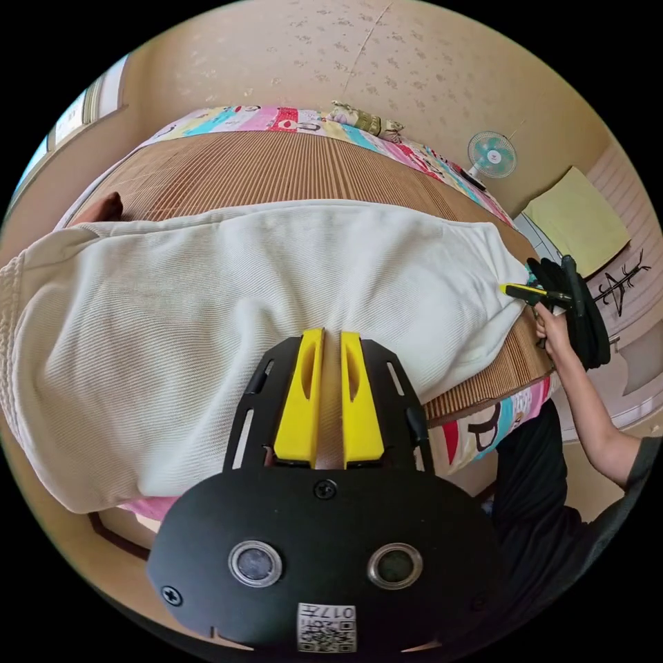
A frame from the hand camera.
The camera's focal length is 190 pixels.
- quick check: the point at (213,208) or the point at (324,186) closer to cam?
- The point at (213,208)
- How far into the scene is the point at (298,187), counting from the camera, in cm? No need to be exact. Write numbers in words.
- Twenty-seven centimetres
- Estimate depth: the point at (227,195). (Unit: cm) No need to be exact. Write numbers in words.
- Twenty-three centimetres
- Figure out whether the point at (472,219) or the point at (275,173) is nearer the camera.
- The point at (275,173)
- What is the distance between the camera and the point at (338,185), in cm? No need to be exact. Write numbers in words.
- Thirty-one centimetres
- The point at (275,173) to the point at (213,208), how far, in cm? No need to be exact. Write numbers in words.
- Fifteen centimetres
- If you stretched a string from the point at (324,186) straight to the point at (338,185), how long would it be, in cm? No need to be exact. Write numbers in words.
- Three centimetres
